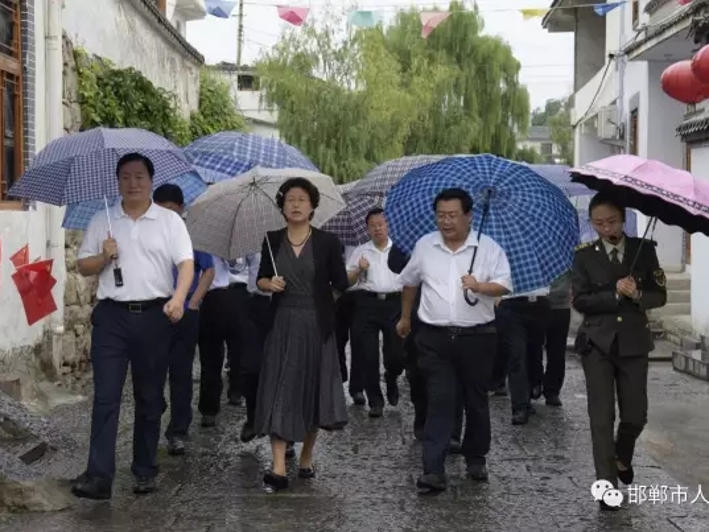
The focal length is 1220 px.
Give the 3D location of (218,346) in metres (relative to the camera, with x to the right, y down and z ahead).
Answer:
(-1.08, 0.64, 9.70)

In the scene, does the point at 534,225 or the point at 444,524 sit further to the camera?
the point at 534,225

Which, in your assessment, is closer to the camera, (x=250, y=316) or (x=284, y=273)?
(x=284, y=273)

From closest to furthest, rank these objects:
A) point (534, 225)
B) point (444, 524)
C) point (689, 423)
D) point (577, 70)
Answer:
point (444, 524)
point (534, 225)
point (689, 423)
point (577, 70)

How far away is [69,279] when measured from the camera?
488 inches

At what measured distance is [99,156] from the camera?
24.4 ft

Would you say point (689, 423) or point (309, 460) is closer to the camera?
point (309, 460)

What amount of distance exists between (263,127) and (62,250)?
3056 cm

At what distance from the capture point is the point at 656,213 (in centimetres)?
703

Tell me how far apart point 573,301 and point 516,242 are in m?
0.93

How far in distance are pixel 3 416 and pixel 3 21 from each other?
4.17 m

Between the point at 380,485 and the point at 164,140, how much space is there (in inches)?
98.6

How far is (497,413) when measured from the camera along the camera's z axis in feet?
34.3

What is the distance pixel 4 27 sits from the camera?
35.2ft

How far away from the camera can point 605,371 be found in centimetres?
690

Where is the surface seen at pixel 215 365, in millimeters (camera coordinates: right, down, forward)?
(-1107, 791, 9719)

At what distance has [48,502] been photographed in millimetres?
6605

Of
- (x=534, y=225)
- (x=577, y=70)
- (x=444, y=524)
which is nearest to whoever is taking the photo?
(x=444, y=524)

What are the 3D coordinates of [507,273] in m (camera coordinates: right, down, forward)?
(0.93, 0.05, 7.38)

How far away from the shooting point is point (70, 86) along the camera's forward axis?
12.5 metres

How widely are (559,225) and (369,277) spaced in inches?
107

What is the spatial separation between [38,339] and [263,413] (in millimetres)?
4516

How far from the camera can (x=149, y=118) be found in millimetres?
14575
